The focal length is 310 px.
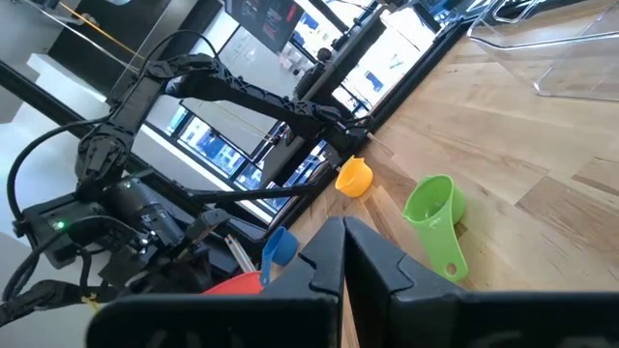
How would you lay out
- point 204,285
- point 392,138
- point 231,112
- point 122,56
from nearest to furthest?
point 204,285, point 392,138, point 231,112, point 122,56

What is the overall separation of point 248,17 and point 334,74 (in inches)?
21.69

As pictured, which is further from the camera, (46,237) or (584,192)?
(46,237)

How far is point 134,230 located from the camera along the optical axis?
36.5 centimetres

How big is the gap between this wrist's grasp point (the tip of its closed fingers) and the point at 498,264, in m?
0.227

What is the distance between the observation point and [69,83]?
315.6cm

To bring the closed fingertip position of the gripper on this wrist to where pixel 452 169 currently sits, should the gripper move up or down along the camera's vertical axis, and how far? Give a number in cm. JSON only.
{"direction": "up", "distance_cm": 2.6}

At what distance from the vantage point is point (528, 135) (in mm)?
341

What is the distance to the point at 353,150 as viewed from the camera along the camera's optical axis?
2.443ft

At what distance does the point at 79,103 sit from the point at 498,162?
390.0cm

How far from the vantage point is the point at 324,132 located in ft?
2.474

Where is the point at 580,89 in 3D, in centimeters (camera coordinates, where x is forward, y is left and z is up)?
(32.3, -27.2, 8.9)

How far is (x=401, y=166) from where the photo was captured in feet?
1.740

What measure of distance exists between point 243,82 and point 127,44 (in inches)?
131.78

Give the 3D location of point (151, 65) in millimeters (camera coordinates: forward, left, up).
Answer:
(528, 279, 186)

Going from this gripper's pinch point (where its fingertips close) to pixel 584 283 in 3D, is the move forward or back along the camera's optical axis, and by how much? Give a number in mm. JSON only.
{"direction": "forward", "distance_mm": 102}

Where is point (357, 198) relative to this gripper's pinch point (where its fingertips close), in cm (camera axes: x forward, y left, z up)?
(48.0, -6.5, -2.5)

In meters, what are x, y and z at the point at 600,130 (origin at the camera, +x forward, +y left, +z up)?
(0.276, -0.250, 0.040)

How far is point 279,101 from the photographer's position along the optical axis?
0.689m

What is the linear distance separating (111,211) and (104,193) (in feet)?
0.081

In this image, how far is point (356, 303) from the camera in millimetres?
85

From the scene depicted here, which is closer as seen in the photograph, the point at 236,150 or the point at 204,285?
the point at 204,285

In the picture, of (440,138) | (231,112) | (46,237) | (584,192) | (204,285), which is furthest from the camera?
(231,112)

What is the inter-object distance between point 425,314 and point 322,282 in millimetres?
22

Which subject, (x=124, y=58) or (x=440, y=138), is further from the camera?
(x=124, y=58)

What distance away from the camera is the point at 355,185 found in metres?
0.580

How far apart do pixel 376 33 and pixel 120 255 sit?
1.074 meters
